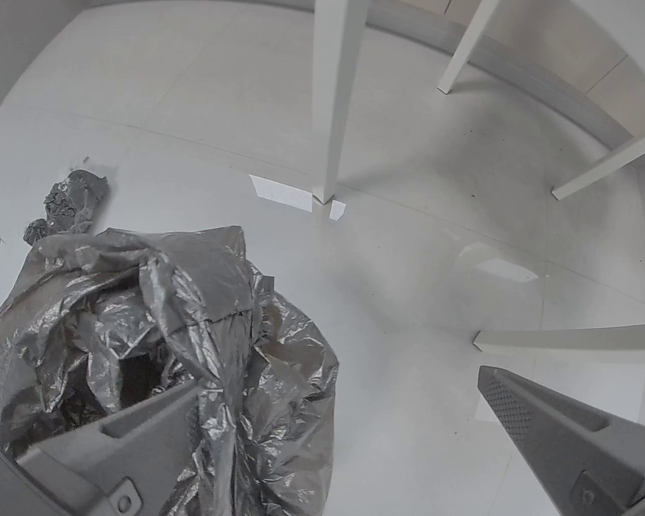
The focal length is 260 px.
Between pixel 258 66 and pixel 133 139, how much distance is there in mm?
279

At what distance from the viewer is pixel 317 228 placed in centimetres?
38.1

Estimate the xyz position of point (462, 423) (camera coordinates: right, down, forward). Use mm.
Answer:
(208, 258, 330)

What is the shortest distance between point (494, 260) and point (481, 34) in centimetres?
39.6

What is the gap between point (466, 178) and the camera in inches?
16.10

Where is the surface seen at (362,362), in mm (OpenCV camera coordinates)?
(54, 145, 346)

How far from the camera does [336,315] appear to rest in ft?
1.171

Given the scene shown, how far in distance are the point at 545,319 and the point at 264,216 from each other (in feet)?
1.670

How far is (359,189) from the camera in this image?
0.395 metres

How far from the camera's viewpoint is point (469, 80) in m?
0.466

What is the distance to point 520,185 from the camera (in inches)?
16.23

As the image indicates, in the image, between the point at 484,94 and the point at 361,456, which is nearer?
the point at 361,456

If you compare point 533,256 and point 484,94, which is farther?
point 484,94

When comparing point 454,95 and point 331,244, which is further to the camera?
point 454,95

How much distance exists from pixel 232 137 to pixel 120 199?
0.219 metres

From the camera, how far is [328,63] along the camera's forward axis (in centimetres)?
15.9

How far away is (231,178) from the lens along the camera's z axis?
1.288 feet

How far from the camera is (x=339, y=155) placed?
0.285 metres

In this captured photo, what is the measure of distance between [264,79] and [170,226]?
0.322 metres

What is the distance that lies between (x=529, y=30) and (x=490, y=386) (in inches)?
24.99

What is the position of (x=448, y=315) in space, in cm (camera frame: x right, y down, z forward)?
(18.7, 8.9, 36.1)
